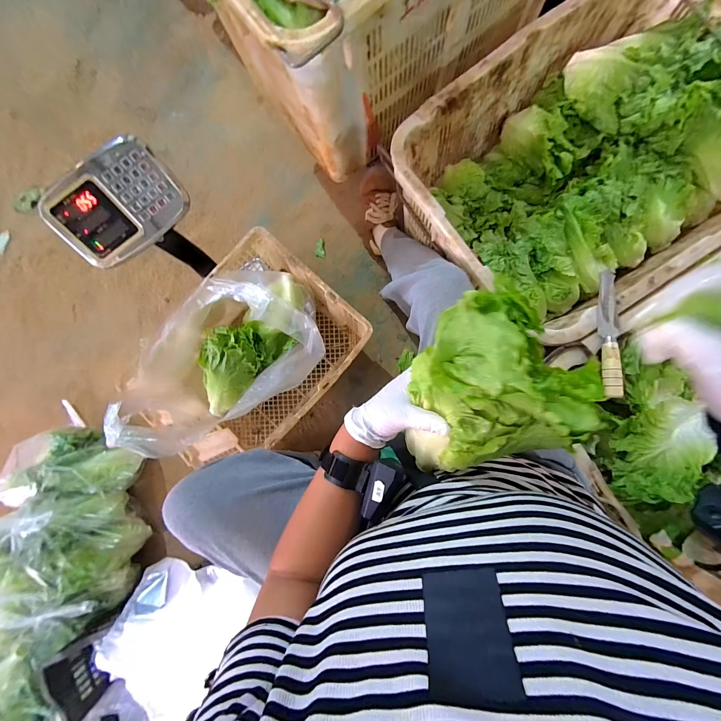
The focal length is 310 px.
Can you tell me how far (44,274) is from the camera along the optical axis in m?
1.00

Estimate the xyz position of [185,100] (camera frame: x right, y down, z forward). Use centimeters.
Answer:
(-56.6, -84.1, 100.8)

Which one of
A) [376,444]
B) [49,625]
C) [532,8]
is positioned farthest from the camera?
[49,625]

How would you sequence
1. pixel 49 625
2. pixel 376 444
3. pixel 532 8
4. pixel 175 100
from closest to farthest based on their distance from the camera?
1. pixel 376 444
2. pixel 532 8
3. pixel 49 625
4. pixel 175 100

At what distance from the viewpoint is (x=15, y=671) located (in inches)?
26.36

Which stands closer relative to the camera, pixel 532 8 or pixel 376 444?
pixel 376 444

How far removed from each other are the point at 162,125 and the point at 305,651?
4.429 ft

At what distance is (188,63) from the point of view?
3.424ft

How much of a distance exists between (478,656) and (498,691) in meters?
0.02

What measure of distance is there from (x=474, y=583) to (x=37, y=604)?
1038mm

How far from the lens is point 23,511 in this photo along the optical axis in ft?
2.44

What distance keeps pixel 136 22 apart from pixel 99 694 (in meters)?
1.92

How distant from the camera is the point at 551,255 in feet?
1.99

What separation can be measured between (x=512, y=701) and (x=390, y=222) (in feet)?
2.70

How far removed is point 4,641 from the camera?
2.288 feet

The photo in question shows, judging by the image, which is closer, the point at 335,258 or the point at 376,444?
the point at 376,444

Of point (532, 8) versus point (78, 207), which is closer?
point (78, 207)

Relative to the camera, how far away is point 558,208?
0.59m

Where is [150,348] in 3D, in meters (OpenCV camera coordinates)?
(-0.378, -0.021, 0.559)

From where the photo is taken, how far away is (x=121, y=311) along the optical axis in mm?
995

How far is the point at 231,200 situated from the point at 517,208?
81.5cm

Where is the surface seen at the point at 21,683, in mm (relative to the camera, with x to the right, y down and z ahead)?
(-734, 701, 674)

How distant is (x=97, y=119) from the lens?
3.591ft
